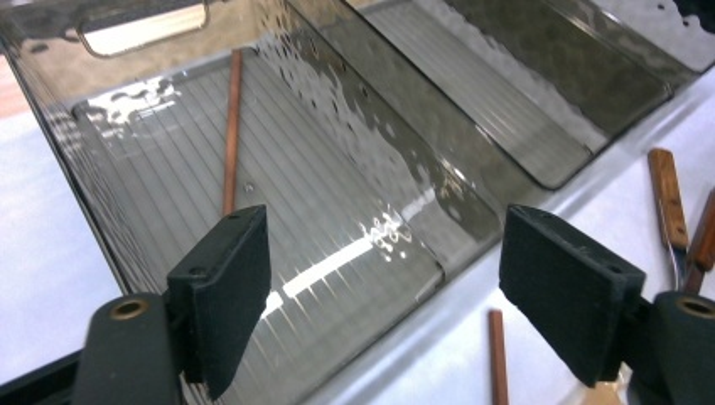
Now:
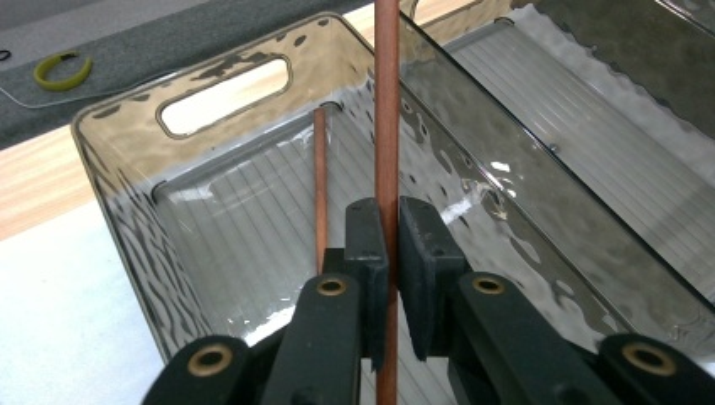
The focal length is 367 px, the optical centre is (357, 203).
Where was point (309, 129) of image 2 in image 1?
[227, 67]
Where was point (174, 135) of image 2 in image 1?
[95, 53]
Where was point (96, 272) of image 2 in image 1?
[11, 174]
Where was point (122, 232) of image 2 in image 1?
[37, 101]
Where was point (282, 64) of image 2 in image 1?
[200, 4]
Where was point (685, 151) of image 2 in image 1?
[537, 95]
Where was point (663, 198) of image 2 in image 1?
[520, 129]
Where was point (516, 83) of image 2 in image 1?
[410, 43]
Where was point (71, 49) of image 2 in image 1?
out of view
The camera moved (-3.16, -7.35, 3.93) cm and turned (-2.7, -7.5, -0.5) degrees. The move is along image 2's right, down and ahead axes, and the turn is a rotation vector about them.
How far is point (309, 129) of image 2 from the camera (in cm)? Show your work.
Match in image 1: (227, 67)
Lens distortion: small
With the camera's turn undone = (227, 67) rotated by (2.7, 7.5, 0.5) degrees = (278, 51)
Parallax in y = 51 - 129 = -78 px
Pixels from centre = 51 - 203 = -152 px
Depth = (focal length × move down - pixels from centre × move ahead) / parallax = (367 × (-7.35) - (-152) × 3.93) / (-78) = (-2697.45 - (-597.36)) / (-78) = -2100.09 / (-78) = 26.9 cm
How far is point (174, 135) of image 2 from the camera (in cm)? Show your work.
Match in image 1: (95, 53)
Lens distortion: small
With the camera's turn undone = (95, 53) rotated by (2.7, 7.5, 0.5) degrees = (159, 43)
Parallax in y = 43 - 135 = -92 px
Pixels from centre = 43 - 203 = -160 px
Depth = (focal length × move down - pixels from centre × move ahead) / parallax = (367 × (-7.35) - (-160) × 3.93) / (-92) = (-2697.45 - (-628.8)) / (-92) = -2068.65 / (-92) = 22.5 cm
